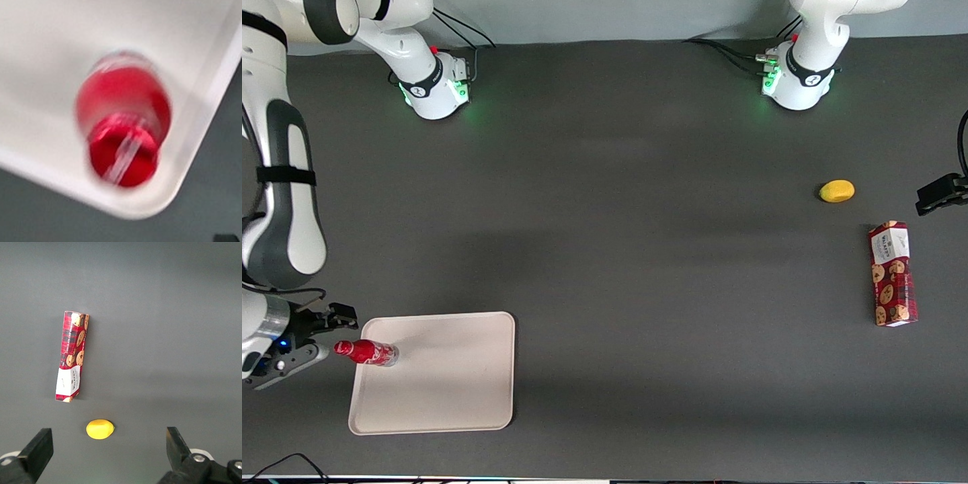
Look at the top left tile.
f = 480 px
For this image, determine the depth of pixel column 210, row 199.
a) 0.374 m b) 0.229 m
a
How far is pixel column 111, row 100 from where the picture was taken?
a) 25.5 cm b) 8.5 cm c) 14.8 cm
a
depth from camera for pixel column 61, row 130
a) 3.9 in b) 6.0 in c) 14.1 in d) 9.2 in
c
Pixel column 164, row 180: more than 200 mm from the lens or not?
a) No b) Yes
b
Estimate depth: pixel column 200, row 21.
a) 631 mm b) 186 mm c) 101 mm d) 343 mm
d
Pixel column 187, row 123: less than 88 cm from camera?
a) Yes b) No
a
